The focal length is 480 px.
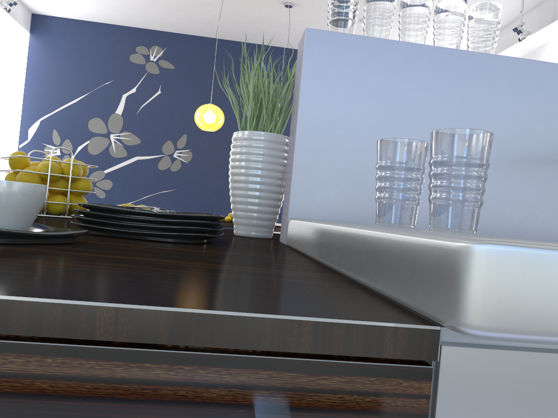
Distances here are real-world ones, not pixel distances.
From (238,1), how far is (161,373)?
6303 mm

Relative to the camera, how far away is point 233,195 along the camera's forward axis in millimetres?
1139

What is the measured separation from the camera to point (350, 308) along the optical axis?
316mm

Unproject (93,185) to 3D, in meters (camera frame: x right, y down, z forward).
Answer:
(-2.72, -0.34, 7.09)

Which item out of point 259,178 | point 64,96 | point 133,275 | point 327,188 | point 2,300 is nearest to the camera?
point 2,300

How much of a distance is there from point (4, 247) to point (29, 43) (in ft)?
25.3

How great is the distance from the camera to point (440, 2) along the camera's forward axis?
106 cm

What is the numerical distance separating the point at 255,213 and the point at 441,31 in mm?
574

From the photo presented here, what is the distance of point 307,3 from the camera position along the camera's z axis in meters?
5.83

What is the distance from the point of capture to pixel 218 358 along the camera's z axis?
0.27m

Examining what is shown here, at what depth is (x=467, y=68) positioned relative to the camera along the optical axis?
103cm

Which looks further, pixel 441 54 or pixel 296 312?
pixel 441 54

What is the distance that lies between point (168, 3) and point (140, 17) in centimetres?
77

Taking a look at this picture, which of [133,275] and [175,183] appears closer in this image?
[133,275]

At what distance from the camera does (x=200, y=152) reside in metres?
7.27

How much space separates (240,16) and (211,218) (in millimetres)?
6214

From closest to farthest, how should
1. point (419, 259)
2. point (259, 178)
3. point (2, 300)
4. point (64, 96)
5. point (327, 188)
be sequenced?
point (2, 300) < point (419, 259) < point (327, 188) < point (259, 178) < point (64, 96)

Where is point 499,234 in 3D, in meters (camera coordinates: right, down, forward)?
(0.47, 0.06, 1.04)

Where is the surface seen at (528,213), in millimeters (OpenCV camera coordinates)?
(540, 10, 1045)

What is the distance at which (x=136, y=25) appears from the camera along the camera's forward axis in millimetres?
7077

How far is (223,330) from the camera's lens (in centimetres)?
27

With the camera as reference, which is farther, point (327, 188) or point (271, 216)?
point (271, 216)

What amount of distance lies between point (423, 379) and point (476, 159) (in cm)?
34
